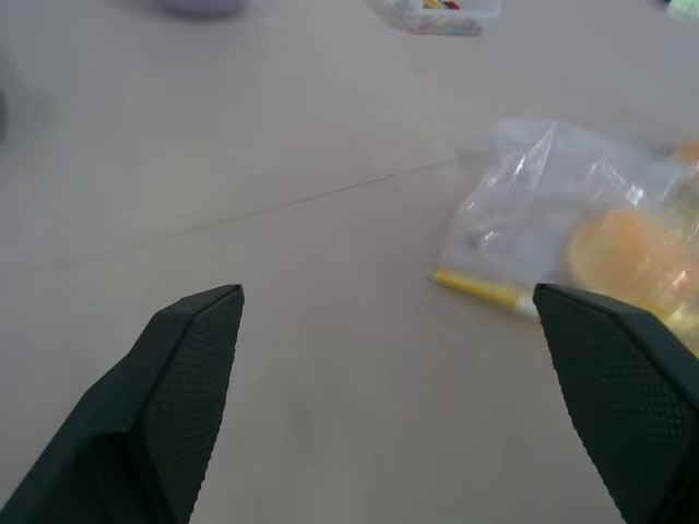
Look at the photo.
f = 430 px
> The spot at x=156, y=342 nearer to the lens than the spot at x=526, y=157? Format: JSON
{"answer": true}
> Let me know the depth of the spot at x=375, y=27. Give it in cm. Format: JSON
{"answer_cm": 37.7}
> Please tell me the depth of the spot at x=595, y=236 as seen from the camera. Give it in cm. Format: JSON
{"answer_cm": 25.1}
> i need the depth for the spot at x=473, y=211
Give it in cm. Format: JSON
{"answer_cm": 25.7}
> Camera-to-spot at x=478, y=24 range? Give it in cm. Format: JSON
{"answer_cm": 42.1}
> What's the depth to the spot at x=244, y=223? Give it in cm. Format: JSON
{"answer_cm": 22.1}
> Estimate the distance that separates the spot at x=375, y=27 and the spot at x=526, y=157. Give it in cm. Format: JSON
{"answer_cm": 18.7}
